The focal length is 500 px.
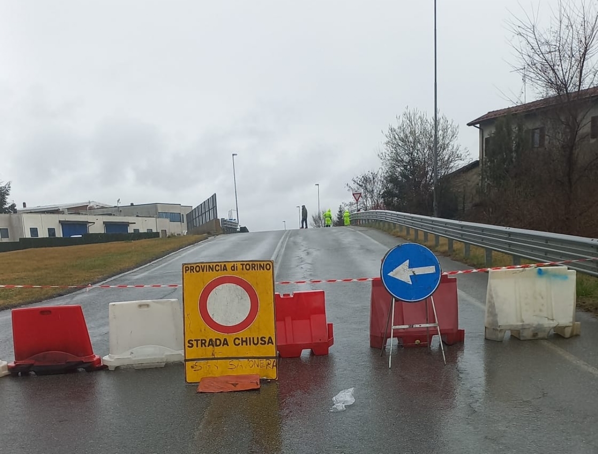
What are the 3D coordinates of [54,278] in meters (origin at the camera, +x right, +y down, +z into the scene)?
(-7.25, 1.53, 14.73)

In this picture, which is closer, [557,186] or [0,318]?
[0,318]

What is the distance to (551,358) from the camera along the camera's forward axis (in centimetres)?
547

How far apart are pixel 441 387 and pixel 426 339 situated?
4.60ft

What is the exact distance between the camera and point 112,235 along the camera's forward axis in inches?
1876

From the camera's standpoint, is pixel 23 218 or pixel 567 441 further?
pixel 23 218

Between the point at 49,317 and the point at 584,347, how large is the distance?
630 cm

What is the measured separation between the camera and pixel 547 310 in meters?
6.20

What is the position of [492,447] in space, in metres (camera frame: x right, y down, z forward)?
(1.40, 1.59, 3.59)

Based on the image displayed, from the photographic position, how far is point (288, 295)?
630 centimetres

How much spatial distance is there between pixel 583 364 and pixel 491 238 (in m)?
6.84

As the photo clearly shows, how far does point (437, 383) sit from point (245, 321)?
206 cm

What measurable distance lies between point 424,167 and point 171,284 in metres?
24.3

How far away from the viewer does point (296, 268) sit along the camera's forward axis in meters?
14.2

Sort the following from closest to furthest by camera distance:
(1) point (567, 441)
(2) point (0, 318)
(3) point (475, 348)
(1) point (567, 441) < (3) point (475, 348) < (2) point (0, 318)

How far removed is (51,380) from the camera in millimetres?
5645

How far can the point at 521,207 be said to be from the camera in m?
16.5

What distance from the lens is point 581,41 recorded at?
13539 millimetres

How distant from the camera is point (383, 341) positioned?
6051mm

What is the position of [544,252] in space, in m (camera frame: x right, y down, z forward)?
(4.53, 0.48, 9.19)

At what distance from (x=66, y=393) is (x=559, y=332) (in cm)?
578

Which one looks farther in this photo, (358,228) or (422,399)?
(358,228)

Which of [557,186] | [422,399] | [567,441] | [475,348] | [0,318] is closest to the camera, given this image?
[567,441]
